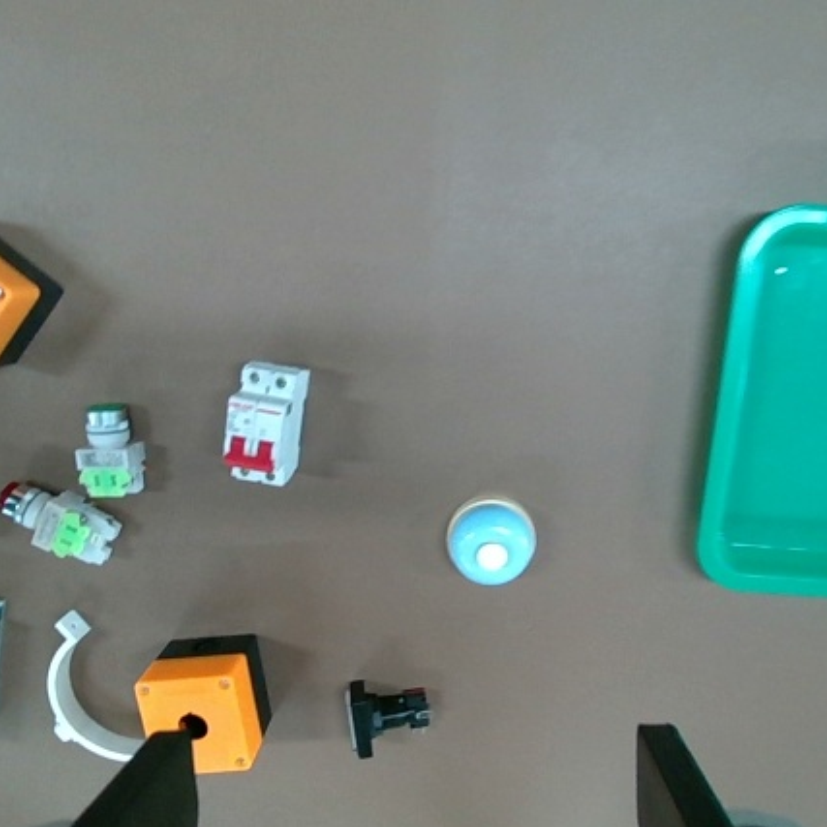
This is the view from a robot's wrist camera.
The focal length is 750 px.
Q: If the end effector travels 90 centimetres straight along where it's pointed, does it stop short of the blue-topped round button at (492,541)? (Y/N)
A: N
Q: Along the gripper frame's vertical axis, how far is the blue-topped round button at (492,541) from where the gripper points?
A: 3.3 centimetres down
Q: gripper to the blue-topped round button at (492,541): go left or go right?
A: right
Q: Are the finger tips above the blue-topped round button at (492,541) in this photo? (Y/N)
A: N
